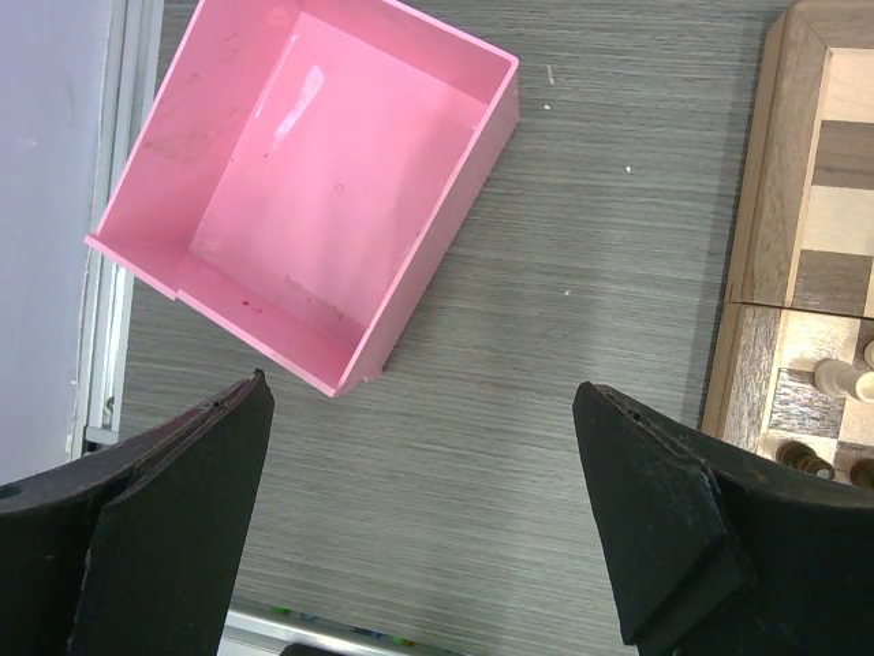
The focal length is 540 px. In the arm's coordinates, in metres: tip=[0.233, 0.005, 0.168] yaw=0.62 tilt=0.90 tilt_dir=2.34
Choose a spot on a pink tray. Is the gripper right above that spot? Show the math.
Pink tray: at (322, 137)
Going straight down, the gripper lands at: (479, 366)
Gap right in the picture ≈ -0.091 m
Gap up in the picture ≈ 0.132 m
Picture right, in the arm's axes = (cos(yaw), sin(yaw)) = (cos(0.62), sin(0.62)) = (0.814, 0.581)
Picture up, in the arm's axes = (-sin(yaw), cos(yaw)) = (-0.581, 0.814)
Move = gap right × picture right + gap up × picture up = -0.091 × (0.814, 0.581) + 0.132 × (-0.581, 0.814) = (-0.151, 0.055) m
Target = tip + move = (0.233, 0.005) + (-0.151, 0.055) = (0.082, 0.060) m
Distance to move = √((-0.151)² + 0.055²) = 0.161 m
Lined up (within 0.02 m)? 0.161 ≥ 0.02, so no
